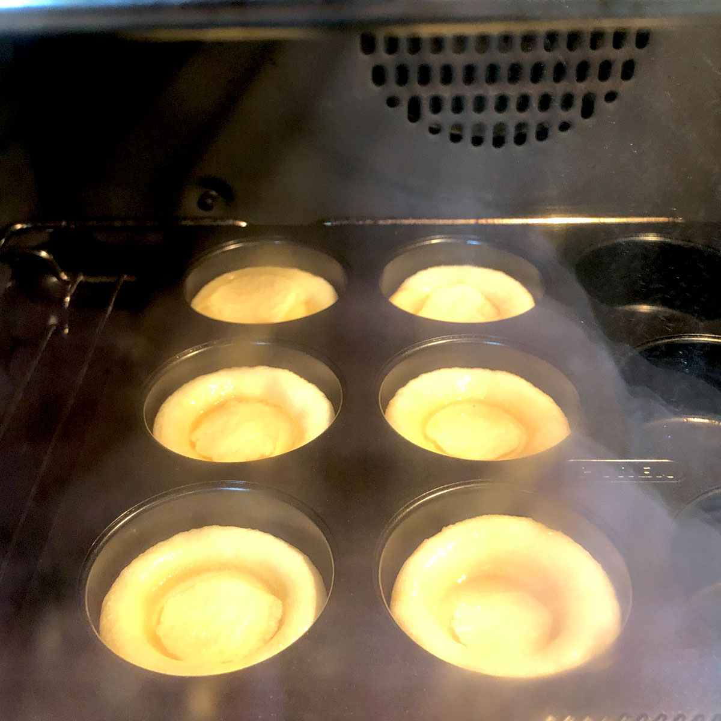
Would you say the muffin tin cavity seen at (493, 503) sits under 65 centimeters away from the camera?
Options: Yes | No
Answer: Yes
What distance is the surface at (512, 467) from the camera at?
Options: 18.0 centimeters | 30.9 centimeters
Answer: 30.9 centimeters
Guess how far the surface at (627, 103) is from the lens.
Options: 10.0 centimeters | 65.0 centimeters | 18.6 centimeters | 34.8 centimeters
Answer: 34.8 centimeters
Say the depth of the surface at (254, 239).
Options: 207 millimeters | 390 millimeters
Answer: 390 millimeters
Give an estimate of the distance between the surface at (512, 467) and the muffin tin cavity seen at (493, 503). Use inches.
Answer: 0.5 inches
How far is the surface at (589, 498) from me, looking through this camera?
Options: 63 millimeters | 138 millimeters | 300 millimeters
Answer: 300 millimeters
